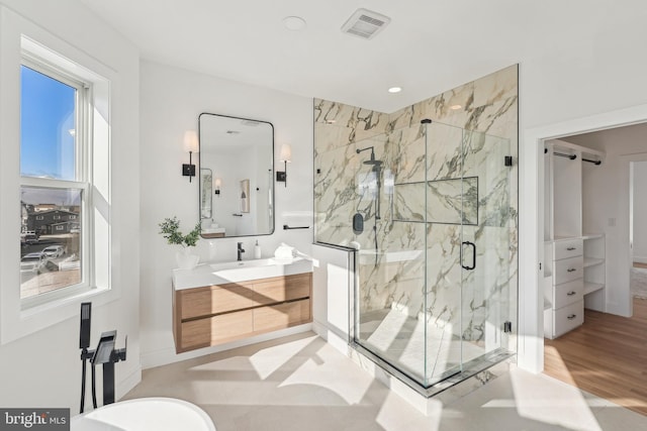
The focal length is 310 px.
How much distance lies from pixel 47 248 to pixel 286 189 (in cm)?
211

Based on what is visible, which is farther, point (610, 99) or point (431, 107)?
point (431, 107)

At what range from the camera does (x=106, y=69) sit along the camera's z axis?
2.28 metres

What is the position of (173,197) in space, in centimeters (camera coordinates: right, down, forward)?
(-139, -17, 292)

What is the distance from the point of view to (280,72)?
119 inches

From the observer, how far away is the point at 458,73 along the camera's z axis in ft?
10.0

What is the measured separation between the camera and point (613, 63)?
2.27m

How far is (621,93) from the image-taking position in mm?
2236

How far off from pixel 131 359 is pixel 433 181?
2.89m

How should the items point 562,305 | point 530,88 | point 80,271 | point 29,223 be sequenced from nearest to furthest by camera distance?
point 29,223 < point 80,271 < point 530,88 < point 562,305

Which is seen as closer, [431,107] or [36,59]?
[36,59]

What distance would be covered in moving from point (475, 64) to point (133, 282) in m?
3.53

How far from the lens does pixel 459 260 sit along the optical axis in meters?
2.82

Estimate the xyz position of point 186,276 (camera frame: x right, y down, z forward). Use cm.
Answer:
(-112, 50, 259)

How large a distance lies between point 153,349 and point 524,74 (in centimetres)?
413

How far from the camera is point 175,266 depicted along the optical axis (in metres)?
2.92

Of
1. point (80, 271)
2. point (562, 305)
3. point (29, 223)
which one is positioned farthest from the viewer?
point (562, 305)

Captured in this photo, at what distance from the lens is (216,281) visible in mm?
2699

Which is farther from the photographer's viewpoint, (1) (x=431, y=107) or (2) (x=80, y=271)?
(1) (x=431, y=107)

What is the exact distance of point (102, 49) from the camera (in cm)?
225

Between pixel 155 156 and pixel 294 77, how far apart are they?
152 cm

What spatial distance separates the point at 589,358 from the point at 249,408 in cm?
309

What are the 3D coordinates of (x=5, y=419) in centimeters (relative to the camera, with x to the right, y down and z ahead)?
(-147, 94, 146)
